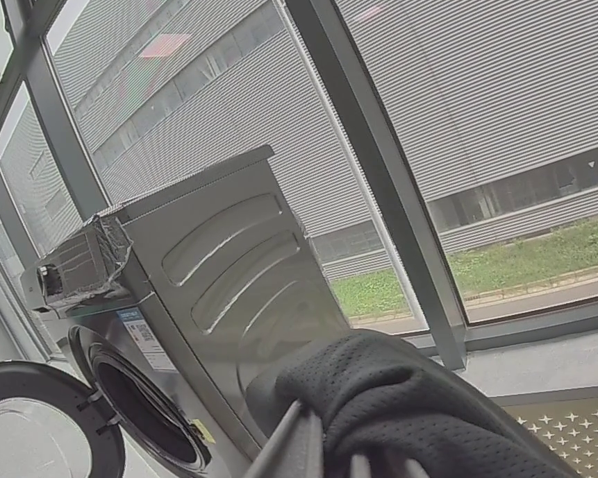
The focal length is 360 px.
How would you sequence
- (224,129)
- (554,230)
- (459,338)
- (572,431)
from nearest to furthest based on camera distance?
(572,431) < (554,230) < (459,338) < (224,129)

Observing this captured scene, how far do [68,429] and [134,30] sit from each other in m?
1.381

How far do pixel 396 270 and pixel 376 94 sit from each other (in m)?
0.533

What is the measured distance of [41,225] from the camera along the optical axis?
2342 millimetres

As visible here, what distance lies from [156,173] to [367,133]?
1.007 metres

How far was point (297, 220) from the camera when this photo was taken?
0.755 meters

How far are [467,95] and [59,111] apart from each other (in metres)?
1.868

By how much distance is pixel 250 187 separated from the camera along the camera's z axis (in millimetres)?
659

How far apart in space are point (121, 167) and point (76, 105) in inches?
17.62

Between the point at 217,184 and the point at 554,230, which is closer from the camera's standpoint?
the point at 217,184

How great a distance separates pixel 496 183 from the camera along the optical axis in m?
0.876

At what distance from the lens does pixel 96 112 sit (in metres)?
1.543

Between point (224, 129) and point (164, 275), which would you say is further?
point (224, 129)

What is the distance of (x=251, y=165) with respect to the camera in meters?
0.676

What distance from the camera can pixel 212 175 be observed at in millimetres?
594

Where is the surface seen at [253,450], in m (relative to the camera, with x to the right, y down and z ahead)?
(-0.073, 0.329, 0.519)

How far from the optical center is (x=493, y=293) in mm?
1016

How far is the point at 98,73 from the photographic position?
56.70 inches

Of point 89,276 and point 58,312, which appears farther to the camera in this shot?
point 58,312

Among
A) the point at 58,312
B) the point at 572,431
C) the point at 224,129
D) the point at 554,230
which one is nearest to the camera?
the point at 572,431

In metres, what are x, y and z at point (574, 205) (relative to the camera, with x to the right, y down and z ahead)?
(0.734, -0.080, 0.801)

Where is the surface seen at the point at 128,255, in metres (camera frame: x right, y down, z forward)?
(-0.221, 0.024, 0.449)

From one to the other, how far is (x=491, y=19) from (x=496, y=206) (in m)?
0.495
